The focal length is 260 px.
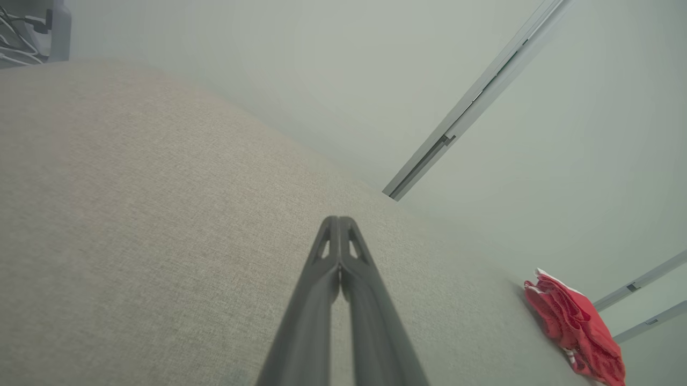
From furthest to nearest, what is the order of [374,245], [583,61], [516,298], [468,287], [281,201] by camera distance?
[583,61], [516,298], [468,287], [374,245], [281,201]

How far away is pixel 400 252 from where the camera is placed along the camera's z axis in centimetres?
35.3

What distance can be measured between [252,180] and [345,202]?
0.435 ft

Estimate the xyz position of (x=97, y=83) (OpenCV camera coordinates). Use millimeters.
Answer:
(-275, -137, 283)

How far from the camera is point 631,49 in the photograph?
562mm

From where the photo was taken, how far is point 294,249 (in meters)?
0.25

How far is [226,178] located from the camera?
10.61 inches

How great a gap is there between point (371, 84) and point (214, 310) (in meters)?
0.63

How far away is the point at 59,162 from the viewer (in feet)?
0.62

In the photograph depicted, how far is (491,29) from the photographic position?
57.9 cm

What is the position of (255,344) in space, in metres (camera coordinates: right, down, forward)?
(-0.059, 0.095, 0.176)

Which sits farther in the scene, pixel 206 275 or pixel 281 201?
pixel 281 201

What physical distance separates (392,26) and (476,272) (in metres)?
0.55

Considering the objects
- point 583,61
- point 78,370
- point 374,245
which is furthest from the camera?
point 583,61

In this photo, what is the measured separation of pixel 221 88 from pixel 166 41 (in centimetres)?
15.8

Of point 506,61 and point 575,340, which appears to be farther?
point 506,61

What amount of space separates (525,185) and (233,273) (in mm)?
859

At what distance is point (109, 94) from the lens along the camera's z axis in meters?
0.28

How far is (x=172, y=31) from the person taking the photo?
1.987 ft

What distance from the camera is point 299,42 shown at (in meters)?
0.61

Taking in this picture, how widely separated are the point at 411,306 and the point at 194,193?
246 mm

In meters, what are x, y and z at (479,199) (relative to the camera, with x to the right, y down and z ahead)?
(0.423, -0.019, 0.814)

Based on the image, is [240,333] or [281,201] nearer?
[240,333]
